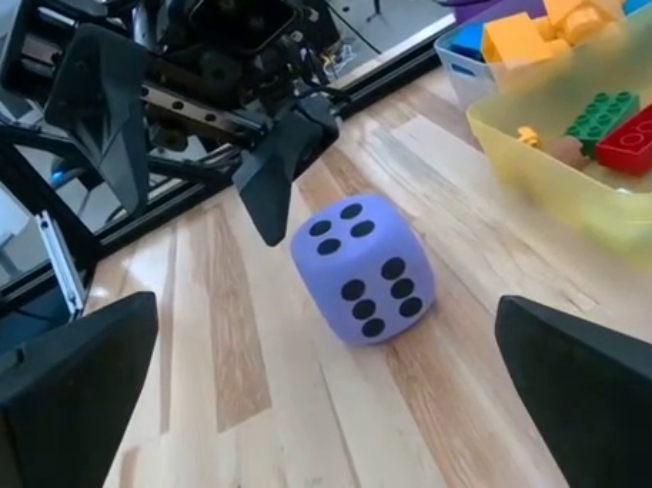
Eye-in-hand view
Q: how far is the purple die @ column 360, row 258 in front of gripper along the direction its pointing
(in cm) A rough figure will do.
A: 17 cm.
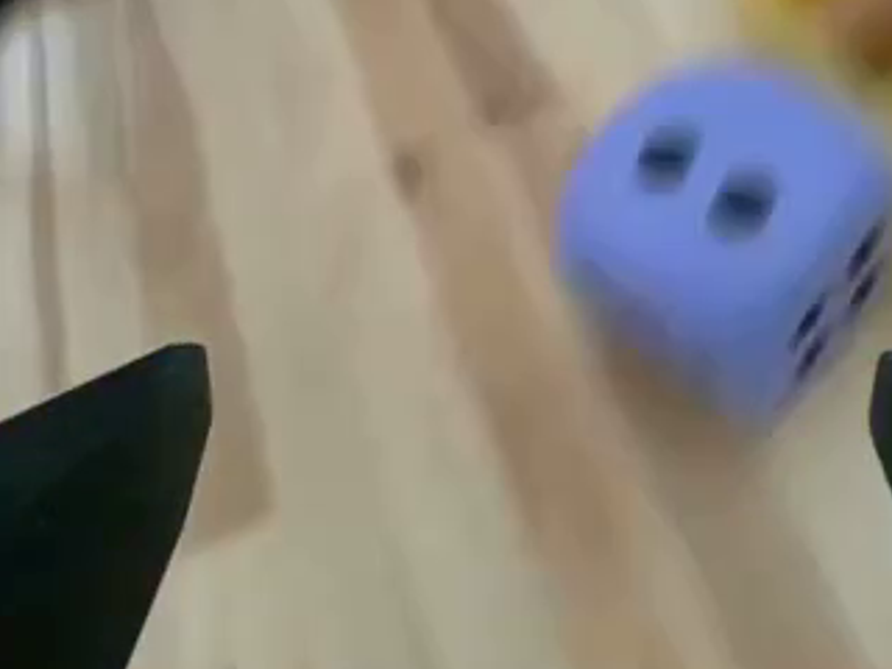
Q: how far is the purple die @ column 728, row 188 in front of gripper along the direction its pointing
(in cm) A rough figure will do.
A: 14 cm.
